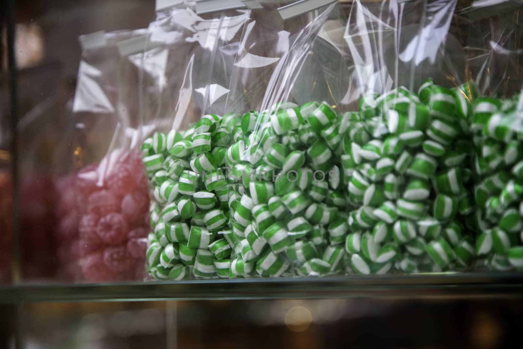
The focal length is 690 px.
Okay, pixel (141,288) versus the transparent packaging at (104,165): which one's closer to the camera? -> Pixel (141,288) is the nearer one.
Camera distance of the clear plastic bag at (187,133)? -> The clear plastic bag at (187,133) sits about 416 millimeters away.
Depth comparison between pixel (501,268) and pixel (213,251): which is farther? -> Pixel (213,251).
Measure how far the transparent packaging at (104,165) and the clear plastic bag at (187,133) are from each other. -> They're about 87 millimeters apart.
Can you tell how far pixel (322,268) is from the camera? -> 363 millimeters, roughly.
Please give distance of pixel (141,288) from pixel (501,268). -> They're about 203 millimeters apart.
For the log: distance between pixel (213,251) and pixel (322,268)? -> Roughly 69 millimeters in a straight line.
